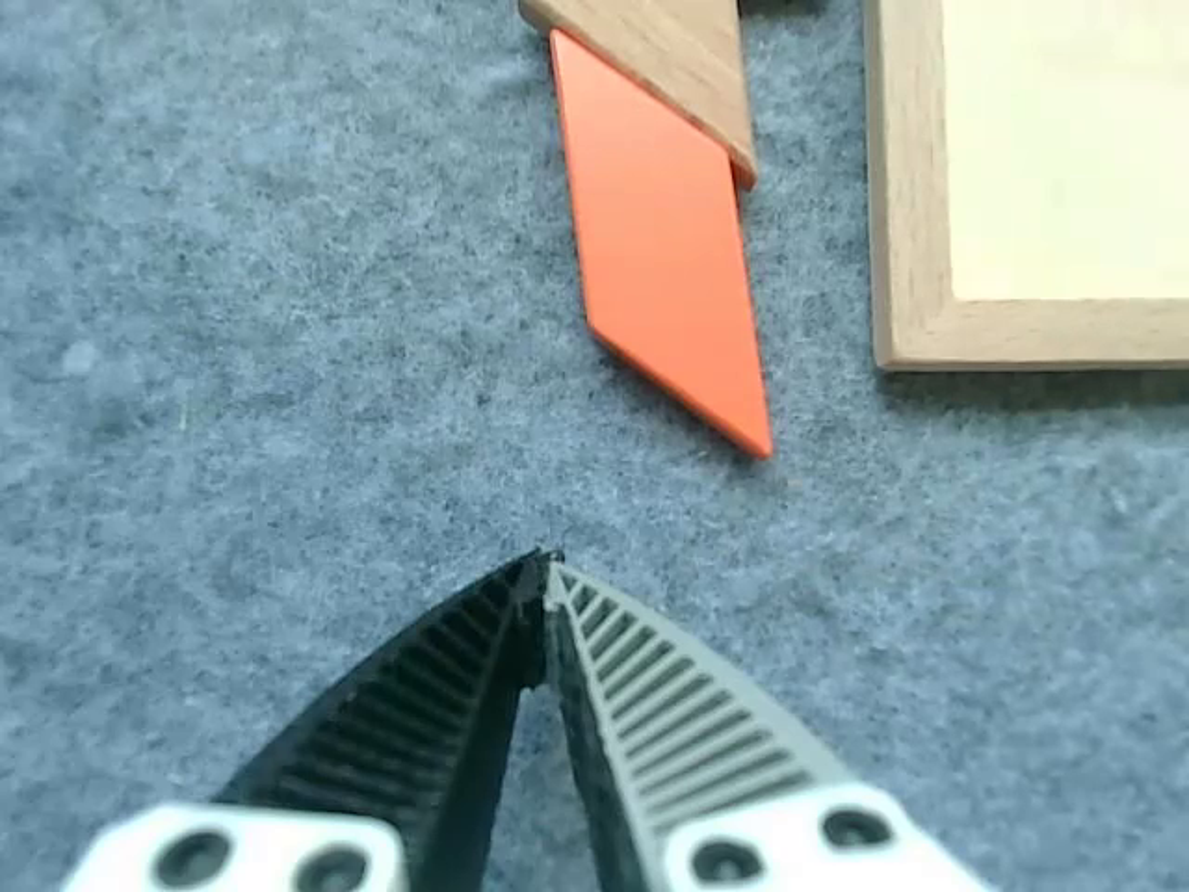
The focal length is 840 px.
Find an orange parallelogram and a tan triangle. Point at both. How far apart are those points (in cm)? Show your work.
Orange parallelogram: pixel (662, 264), depth ≈ 12.8 cm
Tan triangle: pixel (679, 47), depth ≈ 13.1 cm
Gap across the image ≈ 3.4 cm
Depth gap = 13.1 - 12.8 = 0.3 cm
Total distance = √(gap across the image² + depth gap²) = √(3.4² + 0.3²) = 3.4 cm
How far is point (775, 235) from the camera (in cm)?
13.8
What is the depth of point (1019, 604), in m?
0.133
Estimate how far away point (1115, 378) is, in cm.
13.5
